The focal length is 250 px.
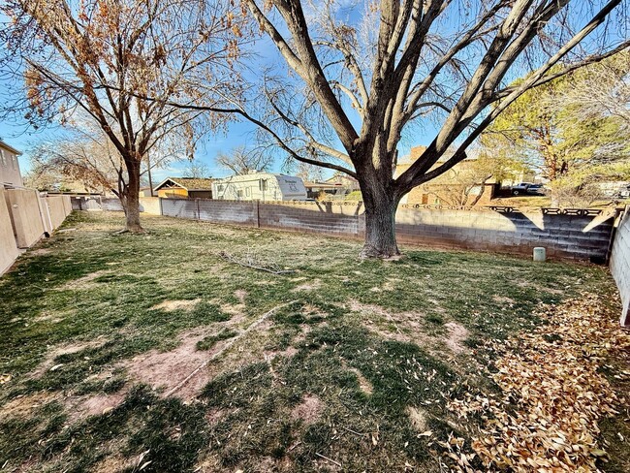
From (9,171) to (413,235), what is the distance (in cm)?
2348

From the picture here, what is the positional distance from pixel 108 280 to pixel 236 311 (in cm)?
254

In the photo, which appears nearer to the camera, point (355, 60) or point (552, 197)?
point (355, 60)

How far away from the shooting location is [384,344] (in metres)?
2.22

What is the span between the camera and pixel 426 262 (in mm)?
5117

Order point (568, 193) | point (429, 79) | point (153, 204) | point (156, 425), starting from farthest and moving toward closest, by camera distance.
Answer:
1. point (153, 204)
2. point (568, 193)
3. point (429, 79)
4. point (156, 425)

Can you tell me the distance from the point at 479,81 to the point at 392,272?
3.22 meters

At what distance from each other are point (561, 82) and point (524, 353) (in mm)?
9114

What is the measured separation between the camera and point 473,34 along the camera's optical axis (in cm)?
442

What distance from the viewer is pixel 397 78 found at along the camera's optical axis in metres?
3.37

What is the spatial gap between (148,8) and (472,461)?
5728 mm

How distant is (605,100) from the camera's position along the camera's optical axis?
207 inches

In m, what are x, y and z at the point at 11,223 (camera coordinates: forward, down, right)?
(4.81, -0.25, -5.88)

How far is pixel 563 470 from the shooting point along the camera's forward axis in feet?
3.96

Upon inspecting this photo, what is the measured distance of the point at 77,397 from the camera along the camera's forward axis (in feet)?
5.25

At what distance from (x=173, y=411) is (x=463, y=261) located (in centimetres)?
560

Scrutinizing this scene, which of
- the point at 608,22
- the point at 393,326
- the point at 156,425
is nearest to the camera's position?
the point at 156,425

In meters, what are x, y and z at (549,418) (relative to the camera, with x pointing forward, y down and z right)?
(1.51, 1.10, 1.42)

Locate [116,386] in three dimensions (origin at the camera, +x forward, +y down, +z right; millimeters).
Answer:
(1705, 1027, -1360)

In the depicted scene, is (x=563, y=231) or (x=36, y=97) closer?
(x=36, y=97)

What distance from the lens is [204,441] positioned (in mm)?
1319

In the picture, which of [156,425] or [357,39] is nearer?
[156,425]

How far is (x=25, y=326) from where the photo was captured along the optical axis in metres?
2.49
